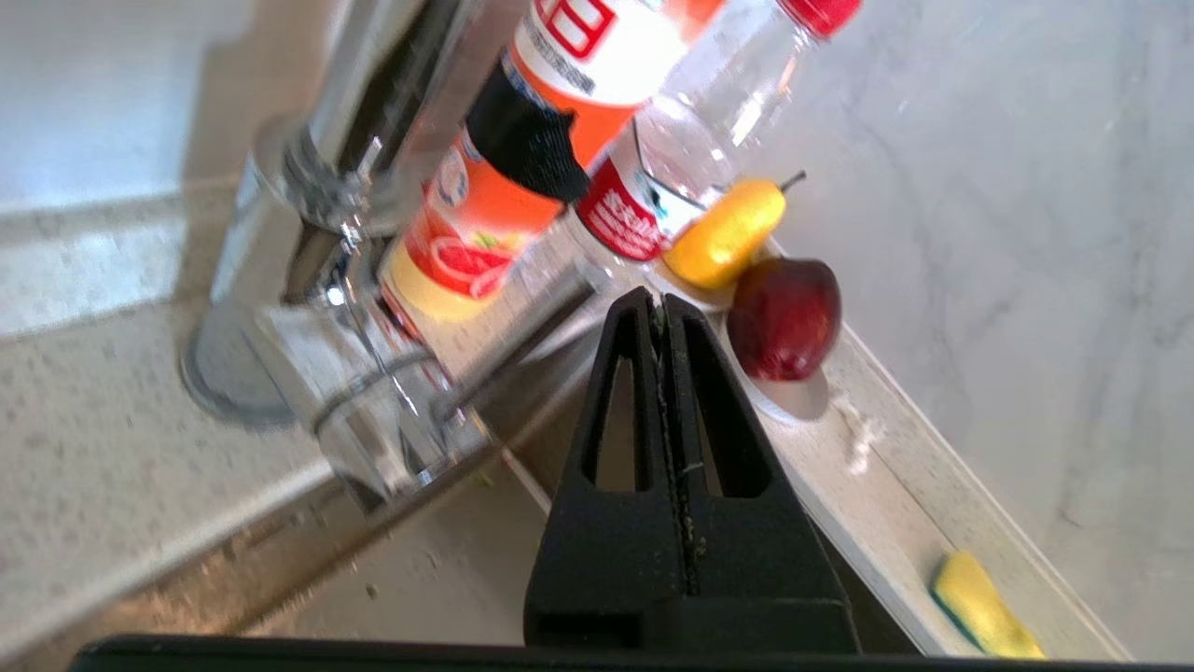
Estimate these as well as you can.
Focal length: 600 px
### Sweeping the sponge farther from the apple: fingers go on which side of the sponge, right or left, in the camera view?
left

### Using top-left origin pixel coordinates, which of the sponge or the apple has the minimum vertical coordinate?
the apple

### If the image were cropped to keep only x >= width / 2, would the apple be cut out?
no

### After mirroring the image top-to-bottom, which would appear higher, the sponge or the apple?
the sponge

